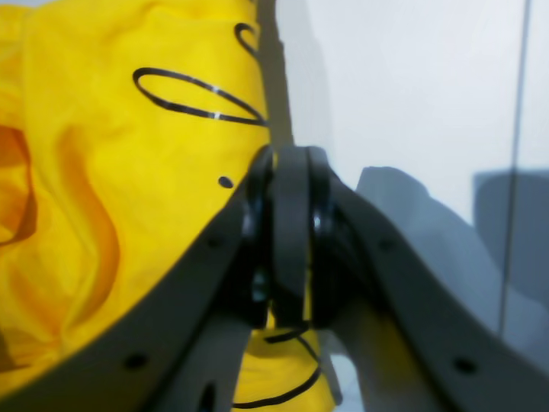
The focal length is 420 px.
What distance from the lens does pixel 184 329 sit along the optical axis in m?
0.064

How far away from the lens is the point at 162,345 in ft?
0.200

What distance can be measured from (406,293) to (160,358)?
1.55 inches

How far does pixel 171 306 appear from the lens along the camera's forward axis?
68mm

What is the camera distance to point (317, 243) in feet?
0.297

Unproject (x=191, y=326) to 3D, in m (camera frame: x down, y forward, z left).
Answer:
(0.018, 0.064, 0.012)

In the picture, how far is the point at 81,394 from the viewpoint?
0.053 metres

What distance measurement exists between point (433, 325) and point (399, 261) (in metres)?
0.016

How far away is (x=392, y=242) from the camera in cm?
8.1

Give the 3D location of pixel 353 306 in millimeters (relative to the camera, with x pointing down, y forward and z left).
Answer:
(20, 82, -16)

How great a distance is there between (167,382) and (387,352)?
0.034 m

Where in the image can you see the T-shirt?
(113, 169)

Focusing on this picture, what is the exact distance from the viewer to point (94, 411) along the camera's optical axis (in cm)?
5.0

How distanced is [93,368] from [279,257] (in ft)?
0.137

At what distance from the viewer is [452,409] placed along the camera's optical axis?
49 mm
